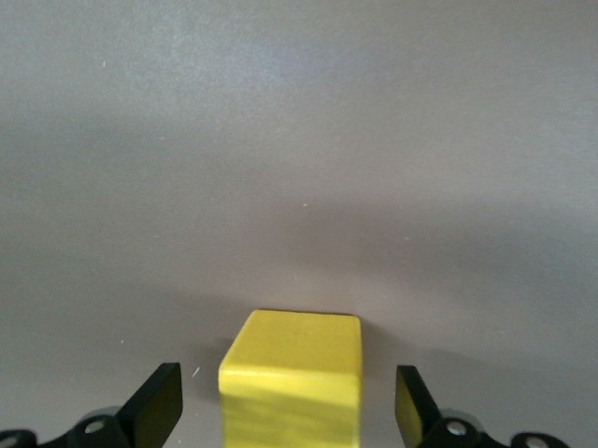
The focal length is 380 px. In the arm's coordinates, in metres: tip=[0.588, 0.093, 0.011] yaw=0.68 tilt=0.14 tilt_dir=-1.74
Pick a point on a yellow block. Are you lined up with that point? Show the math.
Yellow block: at (291, 389)
Where the gripper would land: (292, 376)
Gap right in the image ≈ 0.005 m
Gap up in the image ≈ 0.015 m (measured parallel to the ground, though from here the point appears below the landing spot)
Image right, in the arm's axes = (cos(yaw), sin(yaw)) = (cos(0.68), sin(0.68)) = (0.778, 0.629)
Image up, in the arm's axes = (-sin(yaw), cos(yaw)) = (-0.629, 0.778)
Move = gap right · image right + gap up · image up = 0.005 · (0.778, 0.629) + 0.015 · (-0.629, 0.778) = (-0.006, 0.015) m
New position = tip + move = (0.588, 0.093) + (-0.006, 0.015) = (0.582, 0.108) m
Length of the move = √((-0.006)² + 0.015²) = 0.016 m
Lined up (within 0.02 m)? 0.016 < 0.02, so yes
